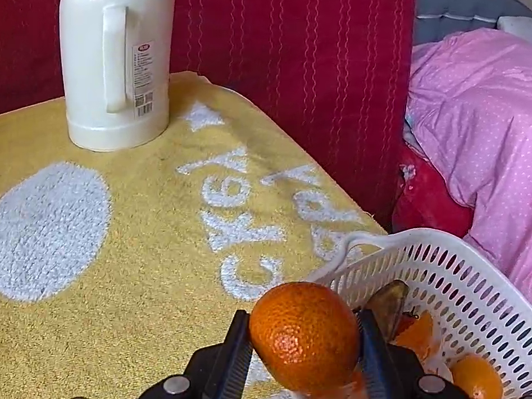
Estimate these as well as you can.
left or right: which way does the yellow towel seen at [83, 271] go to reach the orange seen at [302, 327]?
Right
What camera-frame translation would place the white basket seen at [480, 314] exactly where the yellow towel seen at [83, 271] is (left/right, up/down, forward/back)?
28.6 cm left, 3.0 cm up, 0.4 cm back
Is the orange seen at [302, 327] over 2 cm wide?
Yes
